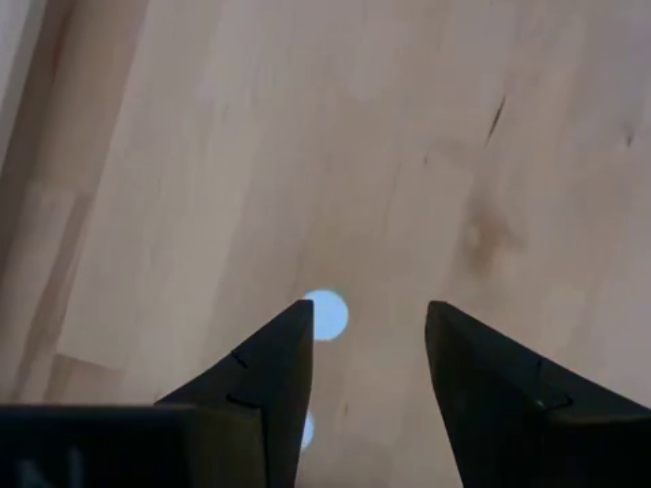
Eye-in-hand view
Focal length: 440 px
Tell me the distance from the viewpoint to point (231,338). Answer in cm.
29 cm
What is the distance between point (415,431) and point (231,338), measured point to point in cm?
14 cm
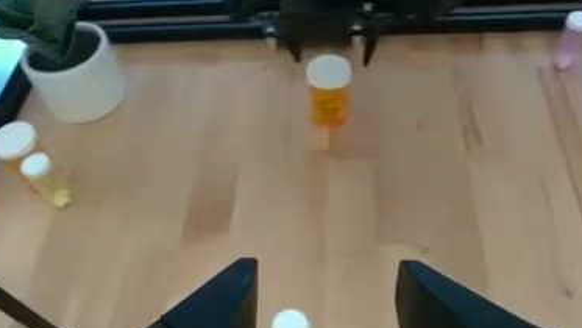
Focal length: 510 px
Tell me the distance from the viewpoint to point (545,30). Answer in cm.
64 cm
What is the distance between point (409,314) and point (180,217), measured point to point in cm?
43 cm
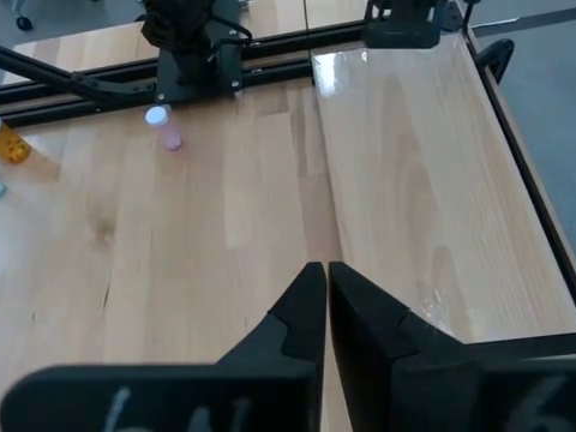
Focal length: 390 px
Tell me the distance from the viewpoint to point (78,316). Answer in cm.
45 cm
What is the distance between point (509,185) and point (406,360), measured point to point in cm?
40 cm
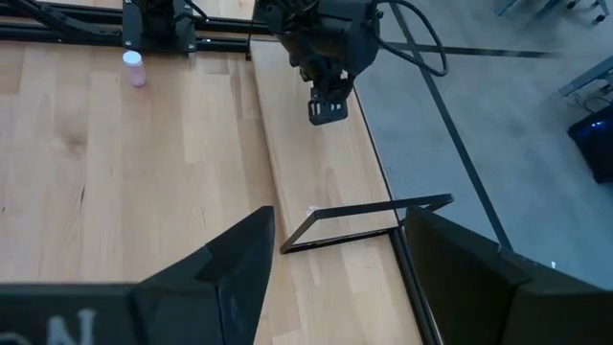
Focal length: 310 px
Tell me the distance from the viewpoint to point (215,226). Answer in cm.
48 cm
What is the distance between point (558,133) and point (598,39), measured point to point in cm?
182 cm
